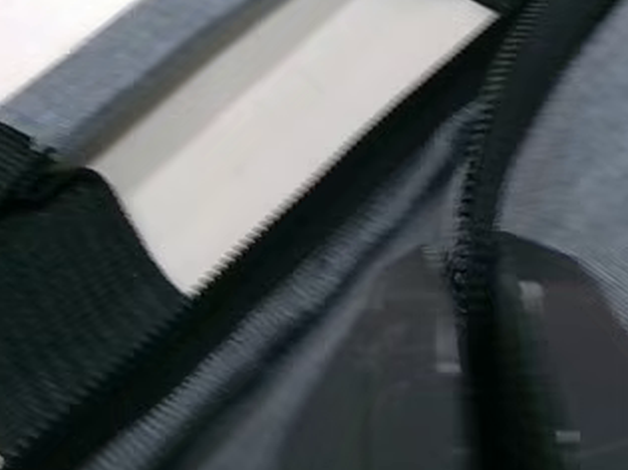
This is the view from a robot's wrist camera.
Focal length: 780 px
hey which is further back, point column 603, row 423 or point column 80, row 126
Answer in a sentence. Point column 80, row 126 is the more distant one.
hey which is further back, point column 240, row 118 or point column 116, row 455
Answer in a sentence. Point column 240, row 118 is the more distant one.
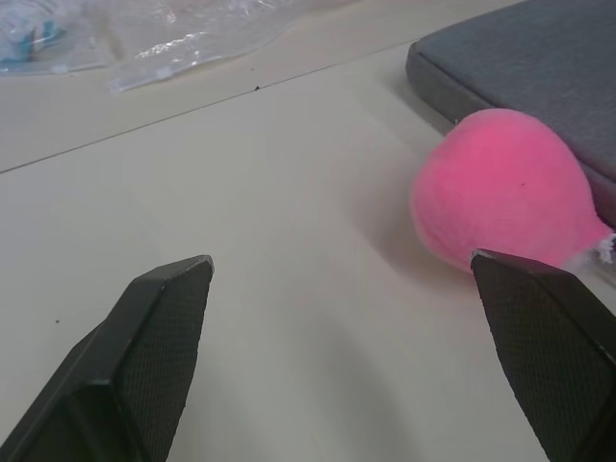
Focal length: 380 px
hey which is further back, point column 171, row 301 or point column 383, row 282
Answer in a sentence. Point column 383, row 282 is the more distant one.
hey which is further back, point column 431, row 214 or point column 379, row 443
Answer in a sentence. Point column 431, row 214 is the more distant one.
